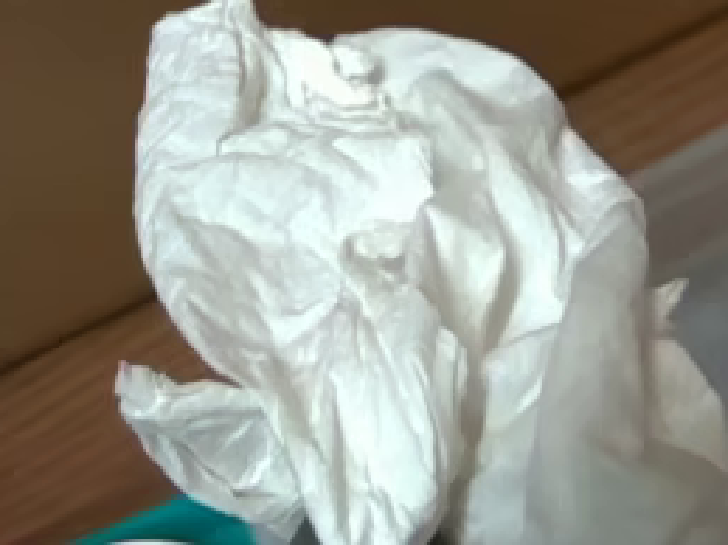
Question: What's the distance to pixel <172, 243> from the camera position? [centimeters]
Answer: ~10.8 centimeters

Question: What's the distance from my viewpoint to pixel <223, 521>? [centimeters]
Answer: ~34.9 centimeters

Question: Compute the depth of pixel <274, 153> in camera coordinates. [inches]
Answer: ~4.4 inches

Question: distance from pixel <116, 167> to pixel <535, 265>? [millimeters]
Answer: ~248 millimeters

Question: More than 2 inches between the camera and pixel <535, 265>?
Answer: yes

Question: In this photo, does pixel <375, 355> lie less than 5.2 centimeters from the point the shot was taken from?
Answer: no

